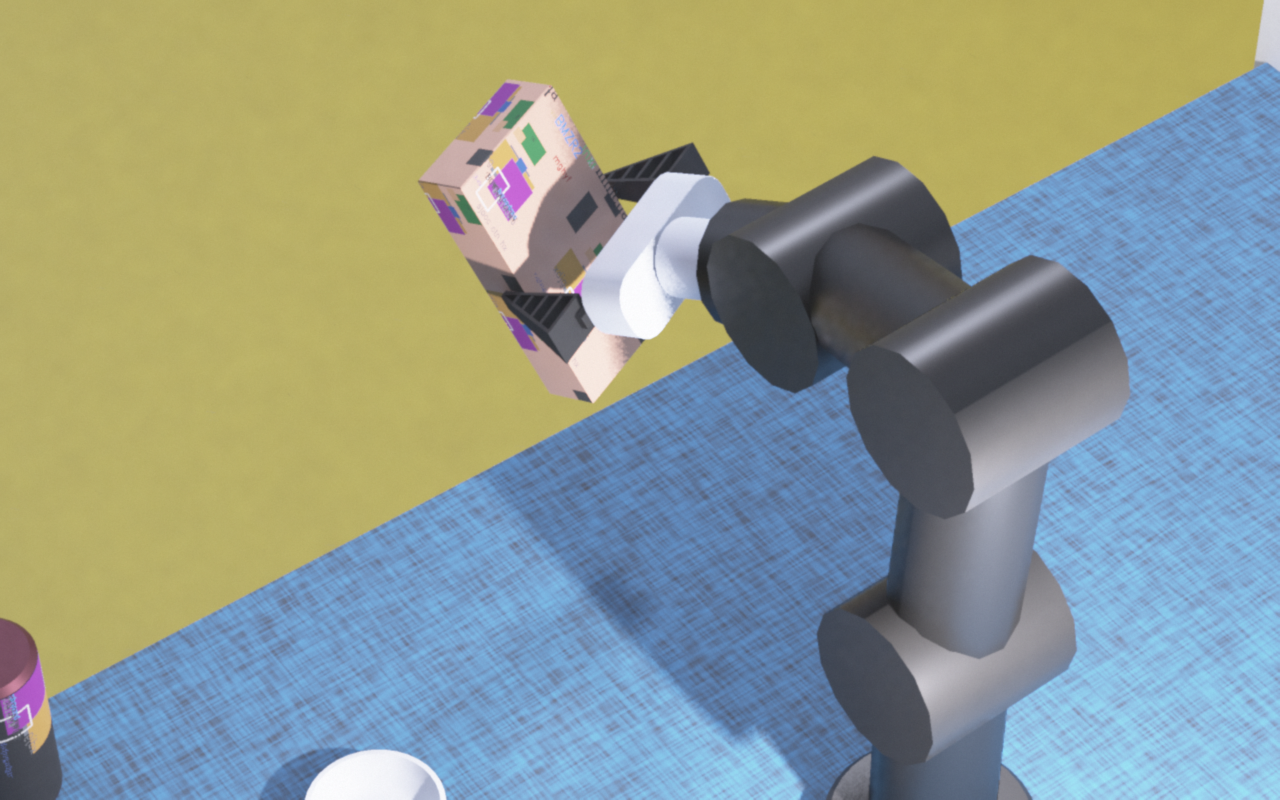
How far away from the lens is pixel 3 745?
2.015 metres

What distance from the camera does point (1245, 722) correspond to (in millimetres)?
2121

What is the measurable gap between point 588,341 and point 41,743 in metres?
0.400

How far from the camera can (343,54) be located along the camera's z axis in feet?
11.977

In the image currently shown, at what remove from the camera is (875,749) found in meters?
1.969

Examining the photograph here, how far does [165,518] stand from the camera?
3195mm

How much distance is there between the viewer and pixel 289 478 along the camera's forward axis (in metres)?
3.228

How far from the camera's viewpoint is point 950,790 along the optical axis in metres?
1.948

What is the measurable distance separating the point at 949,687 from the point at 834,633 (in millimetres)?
77

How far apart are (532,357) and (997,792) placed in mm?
384

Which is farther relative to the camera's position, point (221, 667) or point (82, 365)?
point (82, 365)

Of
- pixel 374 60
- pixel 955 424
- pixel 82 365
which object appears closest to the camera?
pixel 955 424

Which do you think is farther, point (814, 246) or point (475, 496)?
point (475, 496)

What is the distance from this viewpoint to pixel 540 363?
2.109 meters

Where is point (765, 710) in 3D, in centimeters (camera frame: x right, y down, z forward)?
(7.6, 18.9, 213.0)

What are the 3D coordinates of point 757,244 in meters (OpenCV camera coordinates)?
(0.064, -0.084, 1.892)

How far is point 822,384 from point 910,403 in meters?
0.606

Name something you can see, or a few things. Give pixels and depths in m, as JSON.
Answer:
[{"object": "box", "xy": [532, 221], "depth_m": 2.047}]
